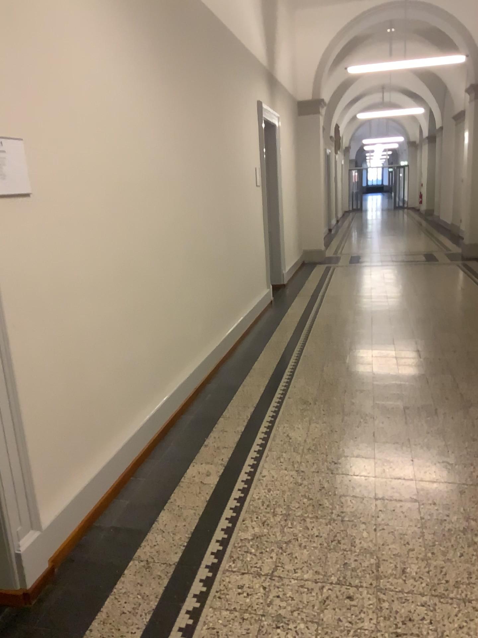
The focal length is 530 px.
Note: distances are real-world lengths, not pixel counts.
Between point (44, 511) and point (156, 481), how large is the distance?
70cm

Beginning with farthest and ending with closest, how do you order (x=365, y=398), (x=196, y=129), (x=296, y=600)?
(x=196, y=129) → (x=365, y=398) → (x=296, y=600)

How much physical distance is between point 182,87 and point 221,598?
10.9 feet

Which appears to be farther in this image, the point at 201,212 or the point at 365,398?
the point at 201,212

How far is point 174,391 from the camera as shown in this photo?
3.63 meters

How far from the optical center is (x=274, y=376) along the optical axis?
4281 mm

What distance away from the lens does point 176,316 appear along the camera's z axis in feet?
12.3

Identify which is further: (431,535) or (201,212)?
(201,212)

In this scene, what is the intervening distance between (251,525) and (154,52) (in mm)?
2854

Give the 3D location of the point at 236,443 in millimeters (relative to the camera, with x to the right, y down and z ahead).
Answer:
(-9, 799, 3197)

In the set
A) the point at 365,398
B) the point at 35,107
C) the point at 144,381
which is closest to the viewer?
the point at 35,107

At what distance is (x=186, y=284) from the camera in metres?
3.95

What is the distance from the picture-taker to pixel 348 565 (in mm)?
2119

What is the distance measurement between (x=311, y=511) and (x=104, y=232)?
172 centimetres

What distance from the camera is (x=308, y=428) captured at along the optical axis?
335 centimetres

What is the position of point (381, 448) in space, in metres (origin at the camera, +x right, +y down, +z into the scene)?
(0.83, 0.79, 3.04)

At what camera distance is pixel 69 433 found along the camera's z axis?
241 centimetres

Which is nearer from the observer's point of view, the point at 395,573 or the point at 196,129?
the point at 395,573

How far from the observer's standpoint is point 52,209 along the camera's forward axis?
2.27m

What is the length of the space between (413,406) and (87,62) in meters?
2.87

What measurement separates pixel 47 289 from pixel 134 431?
1160 millimetres

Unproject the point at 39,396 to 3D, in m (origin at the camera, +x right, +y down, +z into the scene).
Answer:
(-0.81, 0.35, 2.16)

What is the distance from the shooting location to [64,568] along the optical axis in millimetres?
2209
